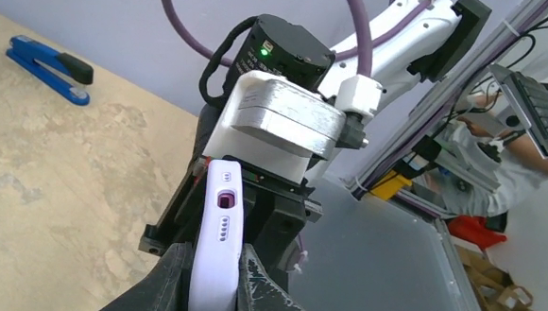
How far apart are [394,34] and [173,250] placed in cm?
35.2

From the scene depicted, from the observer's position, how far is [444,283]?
0.869 meters

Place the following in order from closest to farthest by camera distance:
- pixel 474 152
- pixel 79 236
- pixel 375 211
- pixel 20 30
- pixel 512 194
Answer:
1. pixel 79 236
2. pixel 20 30
3. pixel 375 211
4. pixel 474 152
5. pixel 512 194

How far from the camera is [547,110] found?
30.05 inches

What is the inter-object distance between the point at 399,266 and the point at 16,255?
67.3 cm

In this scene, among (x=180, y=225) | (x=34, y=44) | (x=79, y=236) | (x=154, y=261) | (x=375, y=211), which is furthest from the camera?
(x=375, y=211)

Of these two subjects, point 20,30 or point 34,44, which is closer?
point 34,44

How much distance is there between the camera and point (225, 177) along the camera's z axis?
0.432 feet

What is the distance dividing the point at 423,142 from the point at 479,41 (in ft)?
0.747

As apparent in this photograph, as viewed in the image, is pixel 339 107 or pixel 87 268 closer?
pixel 339 107

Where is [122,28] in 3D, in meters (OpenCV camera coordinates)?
(-0.283, -0.235, 0.746)

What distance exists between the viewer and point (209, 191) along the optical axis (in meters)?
0.126

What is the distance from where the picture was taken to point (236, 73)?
10.63 inches

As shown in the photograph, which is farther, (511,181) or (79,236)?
(511,181)

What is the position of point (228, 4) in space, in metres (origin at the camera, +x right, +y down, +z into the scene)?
(-0.082, -0.262, 0.720)

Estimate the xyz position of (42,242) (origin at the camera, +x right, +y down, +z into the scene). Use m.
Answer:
(-0.266, 0.100, 0.438)

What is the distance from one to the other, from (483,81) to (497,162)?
2.481 ft

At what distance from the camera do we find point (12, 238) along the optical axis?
1.382 ft

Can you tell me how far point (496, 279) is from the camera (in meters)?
2.797

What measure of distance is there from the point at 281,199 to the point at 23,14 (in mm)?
757

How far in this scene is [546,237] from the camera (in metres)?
2.760

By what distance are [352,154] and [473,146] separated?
0.715 meters

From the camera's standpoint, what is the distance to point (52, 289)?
1.335 ft
